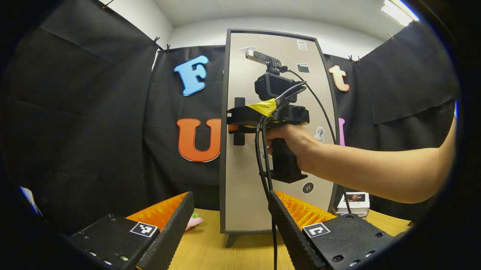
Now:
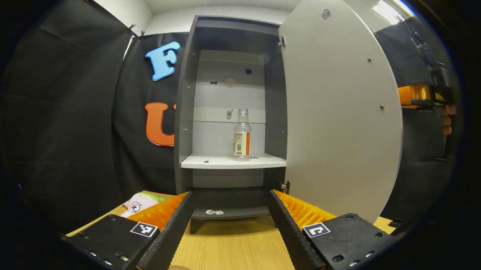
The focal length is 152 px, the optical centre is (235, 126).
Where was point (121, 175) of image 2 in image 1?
[151, 189]
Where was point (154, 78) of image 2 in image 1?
[185, 93]
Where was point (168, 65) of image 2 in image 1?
[198, 80]
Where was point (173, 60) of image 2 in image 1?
[203, 75]
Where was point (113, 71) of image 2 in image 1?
[141, 86]
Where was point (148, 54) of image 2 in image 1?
[176, 68]
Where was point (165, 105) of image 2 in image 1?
[197, 121]
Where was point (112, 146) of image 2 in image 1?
[142, 160]
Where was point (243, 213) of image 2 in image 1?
hidden
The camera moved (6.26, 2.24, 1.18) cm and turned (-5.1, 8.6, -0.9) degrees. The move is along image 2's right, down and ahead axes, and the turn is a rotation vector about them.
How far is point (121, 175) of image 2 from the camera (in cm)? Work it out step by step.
Match in image 1: (151, 189)
Lens distortion: too large to triangulate
Estimated depth ≈ 76.4 cm
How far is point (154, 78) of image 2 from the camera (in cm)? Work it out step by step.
Match in image 1: (185, 93)
Lens distortion: too large to triangulate
Estimated depth ≈ 82.6 cm
